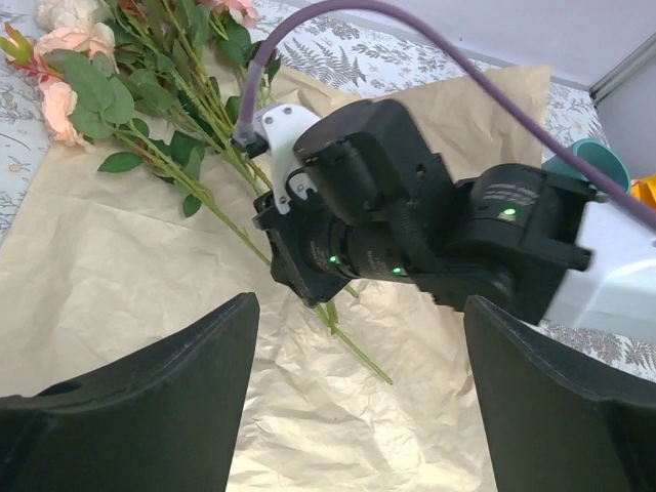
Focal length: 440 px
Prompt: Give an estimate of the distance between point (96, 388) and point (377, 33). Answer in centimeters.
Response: 73.7

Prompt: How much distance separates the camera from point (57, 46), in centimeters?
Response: 44.0

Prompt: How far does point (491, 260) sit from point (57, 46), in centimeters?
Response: 44.8

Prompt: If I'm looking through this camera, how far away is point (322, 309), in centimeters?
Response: 47.0

